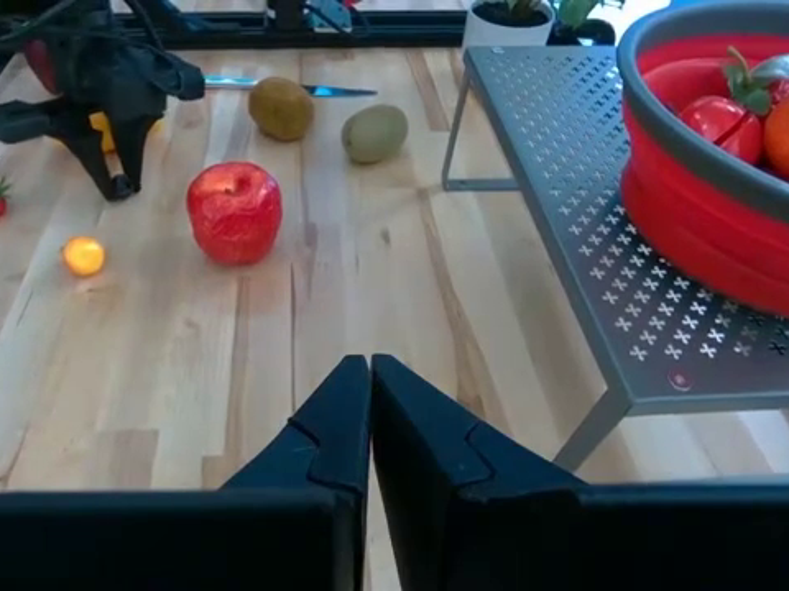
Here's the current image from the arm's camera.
- gripper aperture needed for the fruit near (278, 99)? Round it. Use a full sentence.
- From the image, the width of the fruit near (278, 99) is estimated at 0.07m.
- Could you tell me how far apart the fruit near (278, 99) and the red apple near (235, 191) really are? Round it. Use a full sentence.
- The red apple near (235, 191) lies at a distance from the fruit near (278, 99) of about 0.18m.
- Can I get the width of the red apple near (235, 191)? Round it. Use a full sentence.
- The estimated width of the red apple near (235, 191) is 0.07m.
- Estimate the camera's range to the grey perforated rack. Round it. Use a full sentence.
- The camera sees the grey perforated rack at a depth of 0.23m.
